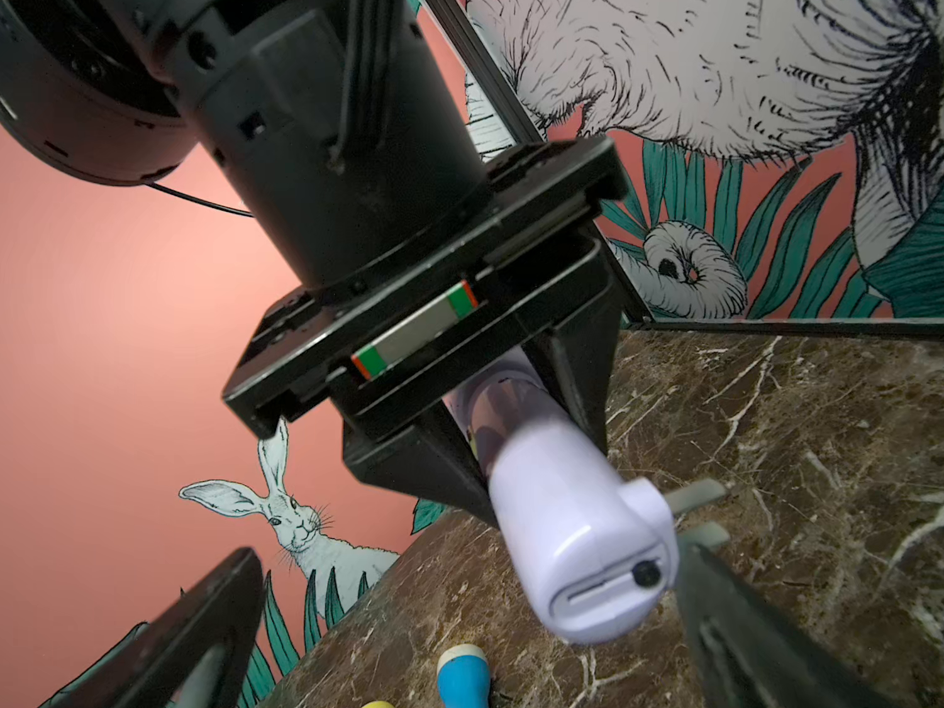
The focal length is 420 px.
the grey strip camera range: 9.2cm.
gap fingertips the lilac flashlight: 2.4cm.
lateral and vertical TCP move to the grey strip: 1.1cm to the left and 4.6cm up.
